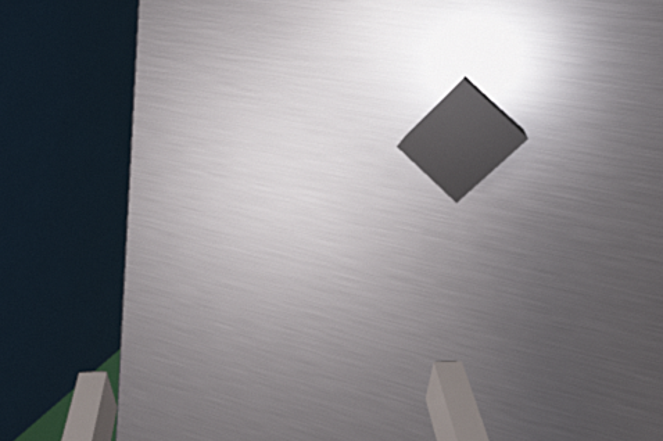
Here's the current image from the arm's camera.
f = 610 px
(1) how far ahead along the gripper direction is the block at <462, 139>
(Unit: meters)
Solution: Around 0.139 meters.
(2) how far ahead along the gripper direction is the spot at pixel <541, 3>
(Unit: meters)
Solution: Around 0.178 meters.
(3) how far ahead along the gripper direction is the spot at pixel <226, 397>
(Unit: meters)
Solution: Around 0.140 meters.
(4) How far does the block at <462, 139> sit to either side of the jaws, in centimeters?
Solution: Right: 8.7 centimeters.
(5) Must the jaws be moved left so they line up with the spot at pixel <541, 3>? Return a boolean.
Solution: False
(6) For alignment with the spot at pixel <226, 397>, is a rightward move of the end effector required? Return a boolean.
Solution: False
